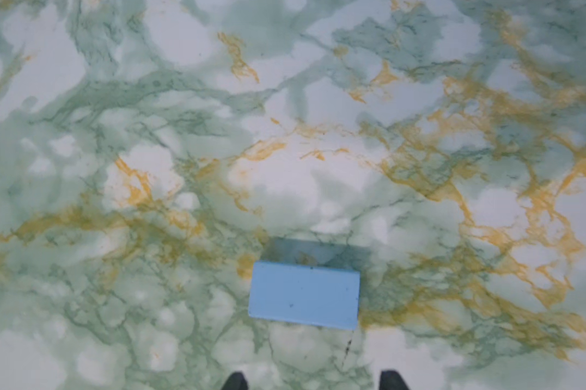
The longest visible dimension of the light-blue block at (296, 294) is 5.9 cm.
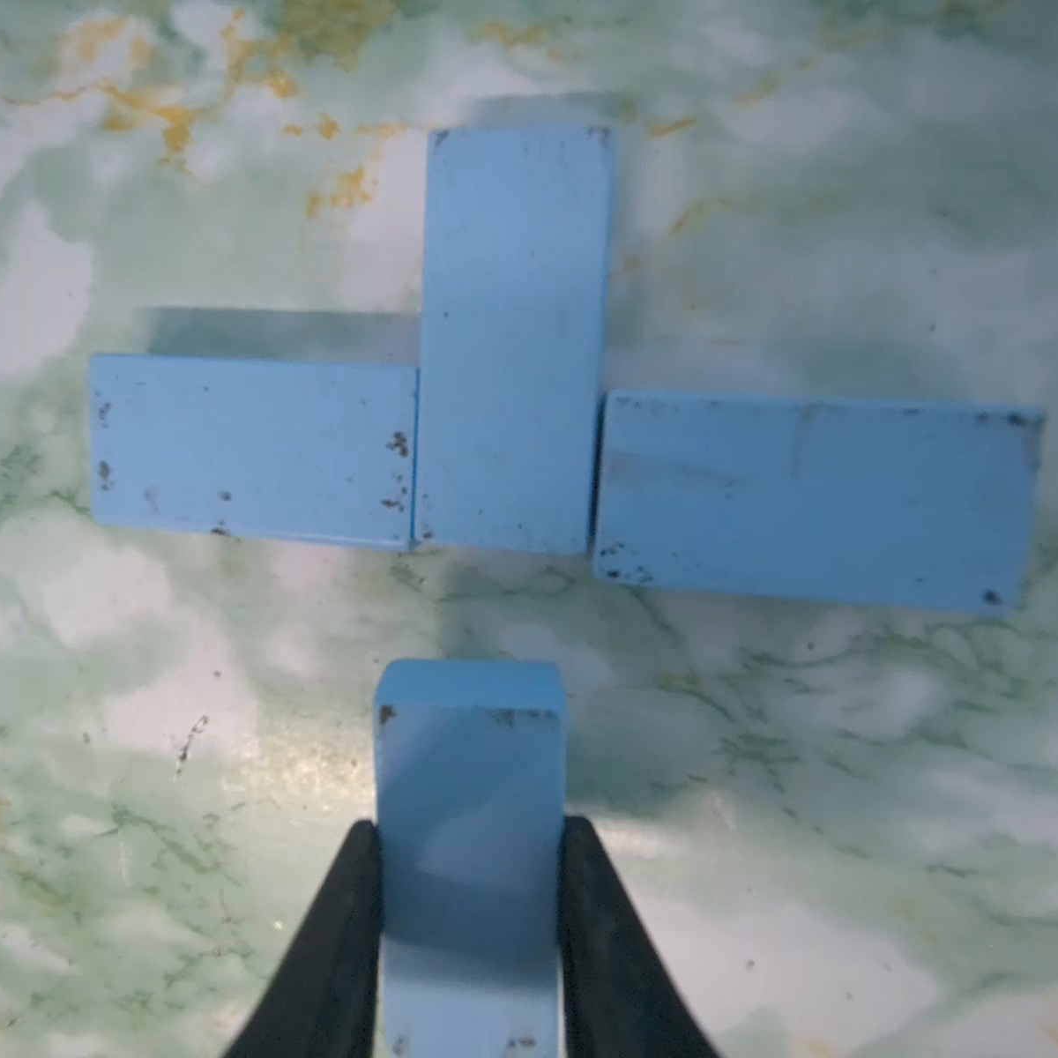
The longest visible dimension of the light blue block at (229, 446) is 5.8 cm.
